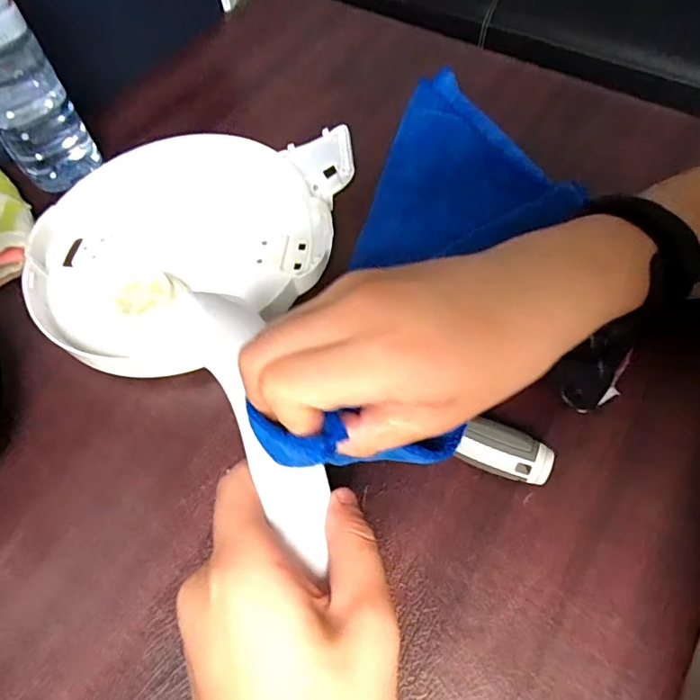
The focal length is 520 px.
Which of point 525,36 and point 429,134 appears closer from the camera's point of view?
point 429,134

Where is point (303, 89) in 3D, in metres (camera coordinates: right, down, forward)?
(-0.045, -0.250, 0.498)

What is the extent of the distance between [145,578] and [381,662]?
0.172 m

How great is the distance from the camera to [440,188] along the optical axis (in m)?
0.389

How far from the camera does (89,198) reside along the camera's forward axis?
411mm

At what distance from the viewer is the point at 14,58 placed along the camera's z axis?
36.3cm

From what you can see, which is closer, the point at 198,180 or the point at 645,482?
the point at 645,482

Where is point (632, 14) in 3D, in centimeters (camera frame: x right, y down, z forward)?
(66.2, -78.5, 121.3)

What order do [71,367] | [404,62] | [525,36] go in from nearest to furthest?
[71,367], [404,62], [525,36]

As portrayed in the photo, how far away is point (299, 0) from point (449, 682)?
646 mm

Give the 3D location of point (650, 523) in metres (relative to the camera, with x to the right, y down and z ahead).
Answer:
(0.166, 0.096, 0.286)

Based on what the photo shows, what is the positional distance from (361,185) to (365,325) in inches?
10.66

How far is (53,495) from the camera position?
1.019 feet

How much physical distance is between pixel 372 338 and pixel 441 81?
376mm

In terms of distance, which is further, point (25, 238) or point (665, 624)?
point (25, 238)

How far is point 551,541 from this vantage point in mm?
284

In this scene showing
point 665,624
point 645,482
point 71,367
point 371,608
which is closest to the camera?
point 371,608

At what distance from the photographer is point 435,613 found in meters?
0.268

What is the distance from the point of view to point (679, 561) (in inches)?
10.87

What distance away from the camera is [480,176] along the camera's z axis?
39.0cm

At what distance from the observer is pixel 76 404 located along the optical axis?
337mm

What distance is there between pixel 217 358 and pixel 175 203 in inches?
9.05

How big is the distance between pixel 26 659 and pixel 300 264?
0.909 ft
